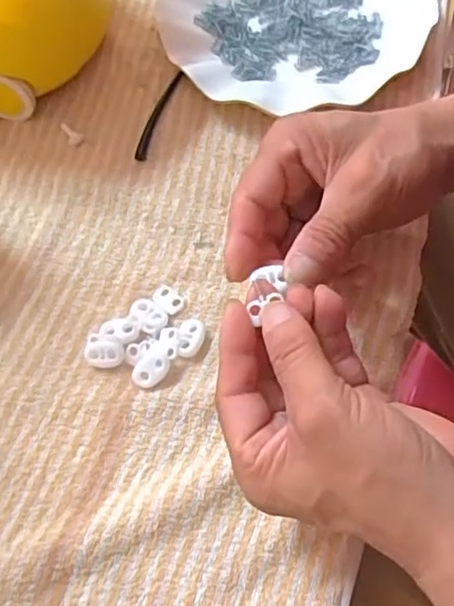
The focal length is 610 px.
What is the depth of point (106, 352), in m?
0.337
